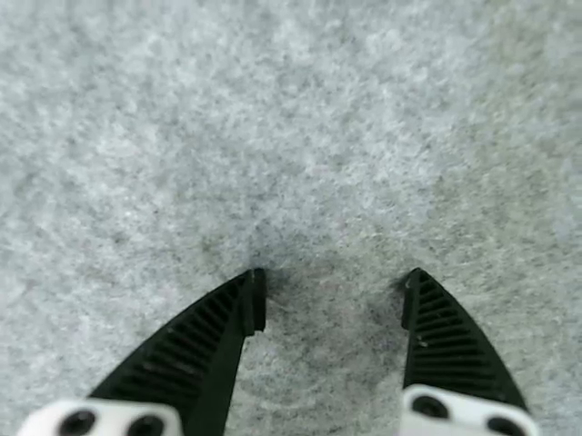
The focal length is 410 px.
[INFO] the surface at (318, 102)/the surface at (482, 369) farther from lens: surface at (318, 102)
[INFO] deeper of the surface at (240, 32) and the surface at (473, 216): surface at (473, 216)
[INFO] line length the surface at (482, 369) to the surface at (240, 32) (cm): 10.3
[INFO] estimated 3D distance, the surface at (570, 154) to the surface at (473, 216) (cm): 3.5
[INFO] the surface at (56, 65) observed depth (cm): 11.8
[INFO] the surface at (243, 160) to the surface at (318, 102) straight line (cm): 2.9
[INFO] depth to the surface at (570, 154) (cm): 13.2
